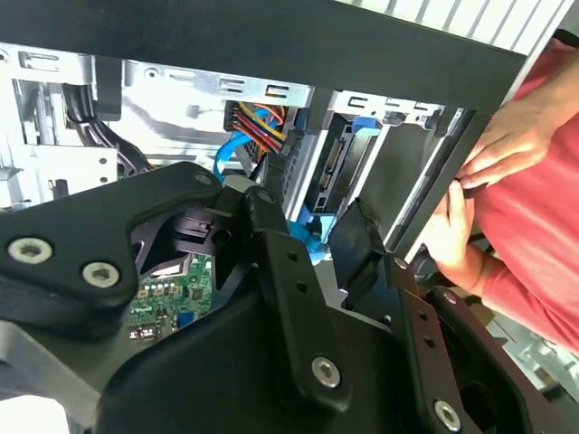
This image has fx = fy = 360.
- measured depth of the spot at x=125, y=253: 7 centimeters.
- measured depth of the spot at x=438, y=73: 19 centimeters.
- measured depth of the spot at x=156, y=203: 9 centimeters.
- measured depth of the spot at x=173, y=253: 11 centimeters.
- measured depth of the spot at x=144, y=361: 6 centimeters.
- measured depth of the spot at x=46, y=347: 6 centimeters.
